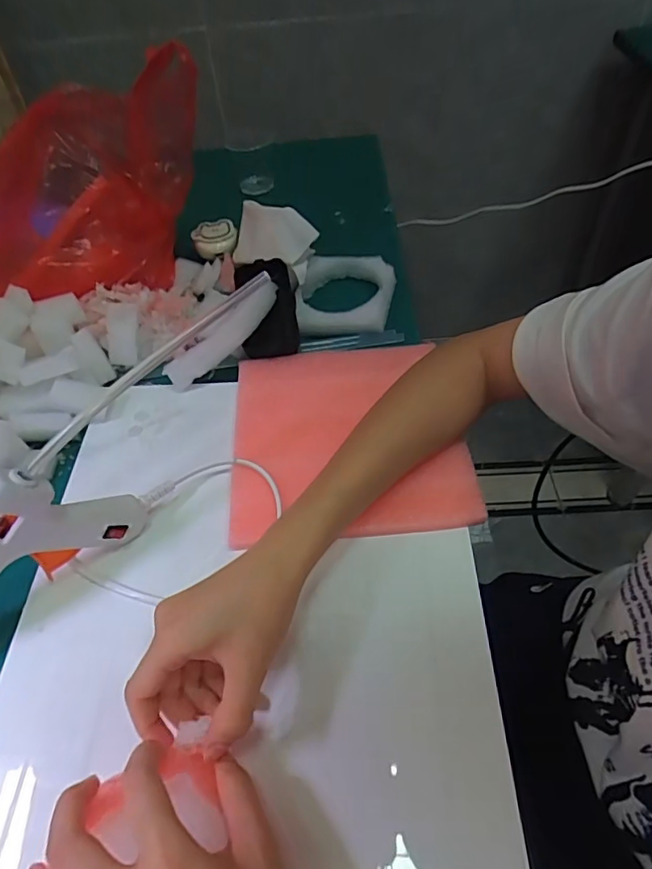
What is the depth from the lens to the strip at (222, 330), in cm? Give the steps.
Edge pixels: (172, 383), (276, 289)
Actual span parallel to the image plane ≈ 12.3 cm
Span in the image = √((276 - 172)² + (383 - 289)²) = 140 px
Focal length ≈ 520 px
Distance = focal length × actual span / span in the image = 520 × 12.3 / 140 = 45.7 cm
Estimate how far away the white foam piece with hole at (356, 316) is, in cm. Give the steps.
Edge pixels: (296, 294), (393, 294)
Actual span parallel to the image plane ≈ 9.4 cm
Span in the image = 393 - 296 = 97 px
Distance = focal length × actual span / span in the image = 520 × 9.4 / 97 = 50.4 cm
